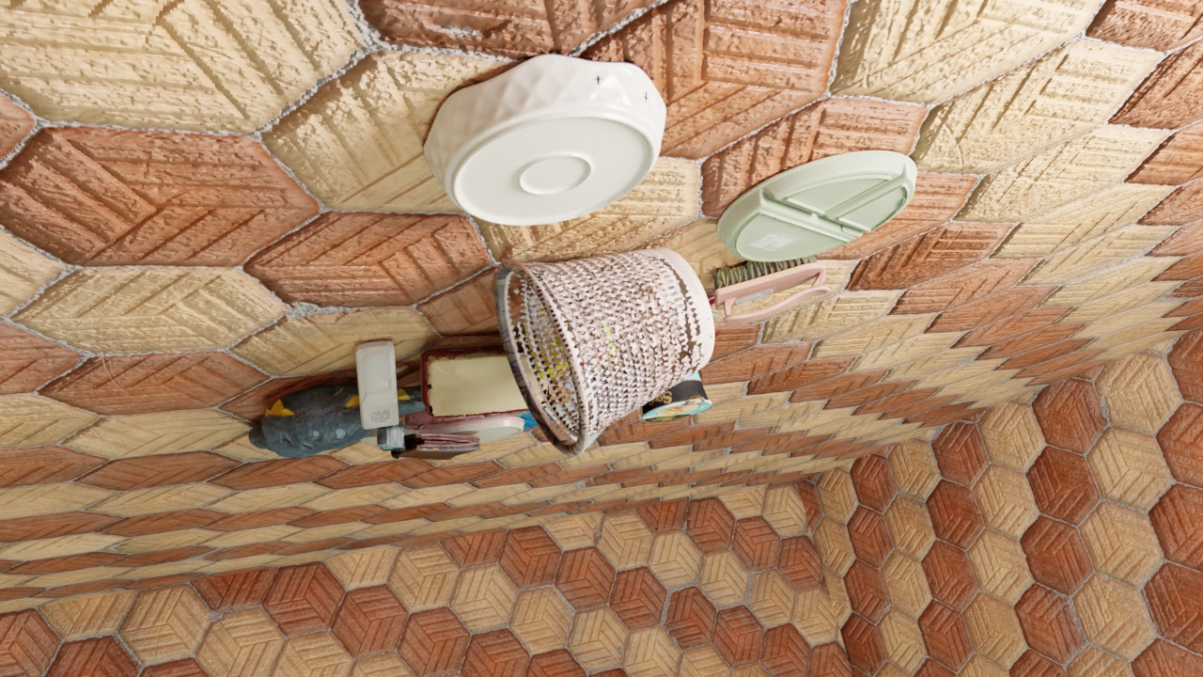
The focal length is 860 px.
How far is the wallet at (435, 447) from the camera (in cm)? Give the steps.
Edges: (391, 452), (479, 442)
True size ≈ 13.2 cm
Size in the image = √((479 − 391)² + (452 − 442)²) = 89 px
Depth = focal length × true size ÷ size in the image = 860 × 13.2 ÷ 89 = 127.6 cm
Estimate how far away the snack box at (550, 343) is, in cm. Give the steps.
Edges: (530, 296), (553, 379)
True size ≈ 11.1 cm
Size in the image = √((553 − 530)² + (379 − 296)²) = 86 px
Depth = focal length × true size ÷ size in the image = 860 × 11.1 ÷ 86 = 111.0 cm
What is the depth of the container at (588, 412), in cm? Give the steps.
Edges: (537, 410), (629, 410)
True size ≈ 14.8 cm
Size in the image = 629 − 537 = 92 px
Depth = focal length × true size ÷ size in the image = 860 × 14.8 ÷ 92 = 138.3 cm
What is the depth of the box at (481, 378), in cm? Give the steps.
Edges: (421, 391), (518, 384)
True size ≈ 12.9 cm
Size in the image = √((518 − 421)² + (391 − 384)²) = 97 px
Depth = focal length × true size ÷ size in the image = 860 × 12.9 ÷ 97 = 114.4 cm
